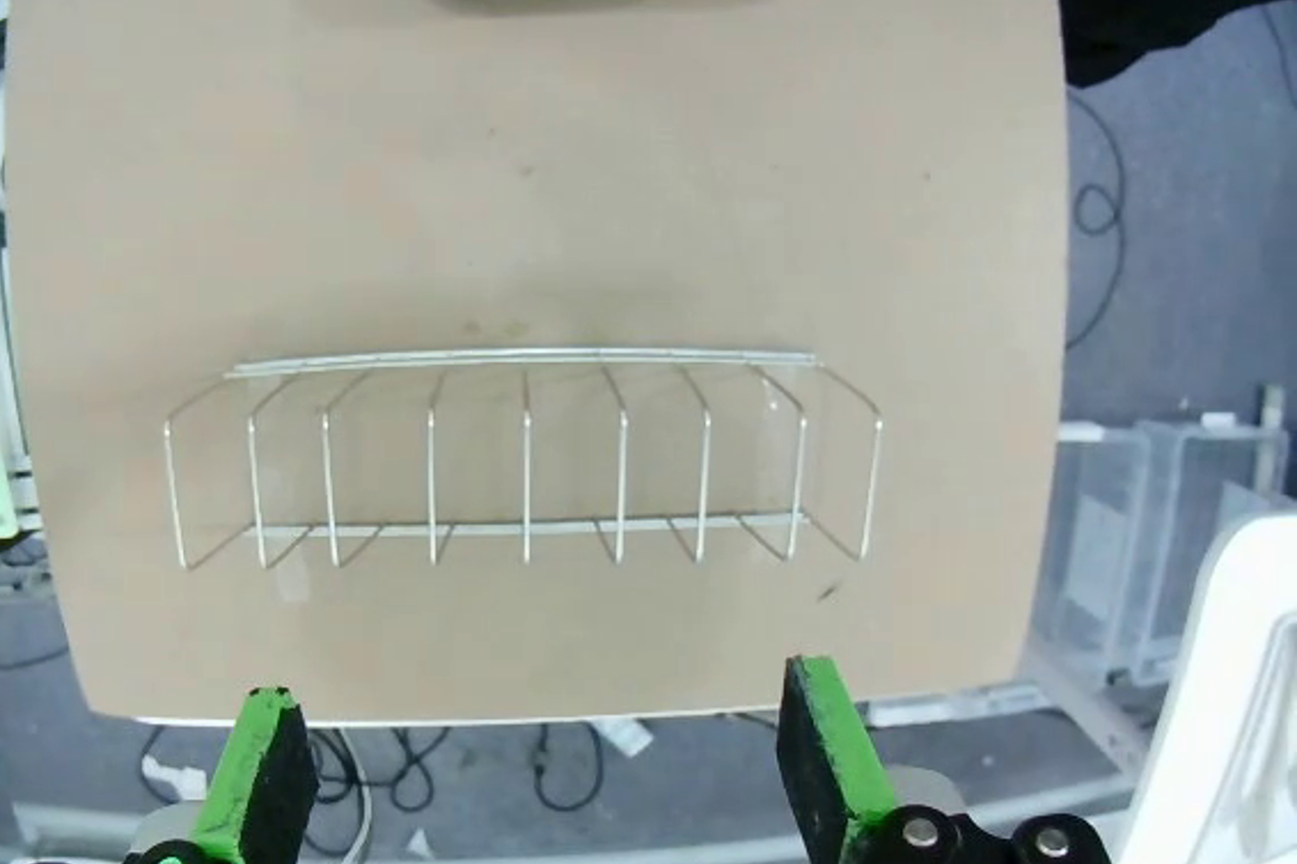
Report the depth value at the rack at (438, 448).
42.1 centimeters
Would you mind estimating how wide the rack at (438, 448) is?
10.8 centimeters
